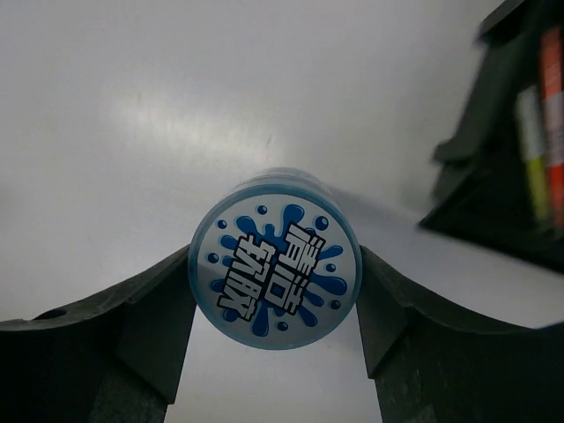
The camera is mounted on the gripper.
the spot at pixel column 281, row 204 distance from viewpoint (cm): 12.0
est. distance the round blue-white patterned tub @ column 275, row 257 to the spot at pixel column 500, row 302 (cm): 23.1
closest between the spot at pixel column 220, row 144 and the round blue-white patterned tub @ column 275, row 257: round blue-white patterned tub @ column 275, row 257
